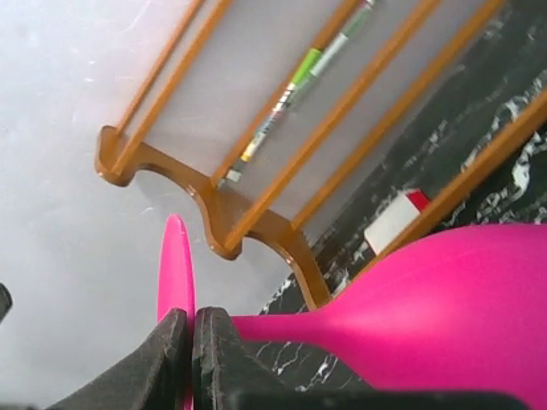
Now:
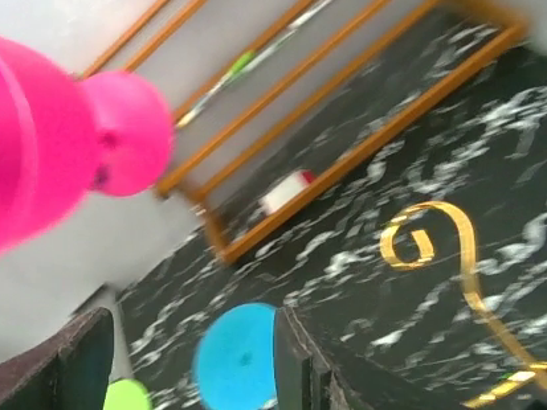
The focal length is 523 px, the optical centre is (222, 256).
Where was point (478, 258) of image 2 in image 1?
out of view
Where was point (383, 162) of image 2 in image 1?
[525, 166]
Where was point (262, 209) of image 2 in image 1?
[367, 246]
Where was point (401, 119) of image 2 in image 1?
out of view
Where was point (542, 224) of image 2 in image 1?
out of view
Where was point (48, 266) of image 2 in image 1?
[134, 332]
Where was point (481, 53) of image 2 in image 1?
out of view
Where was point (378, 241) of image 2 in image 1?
hidden
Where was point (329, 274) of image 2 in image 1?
hidden
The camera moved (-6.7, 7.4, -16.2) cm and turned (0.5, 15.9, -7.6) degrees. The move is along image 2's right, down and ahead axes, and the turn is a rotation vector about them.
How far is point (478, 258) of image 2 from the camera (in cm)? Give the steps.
In image 1: out of view, so can't triangulate
Depth by eye ≈ 55.1 cm
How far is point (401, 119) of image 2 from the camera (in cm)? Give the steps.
In image 1: out of view, so can't triangulate
Depth by eye ≈ 68.9 cm
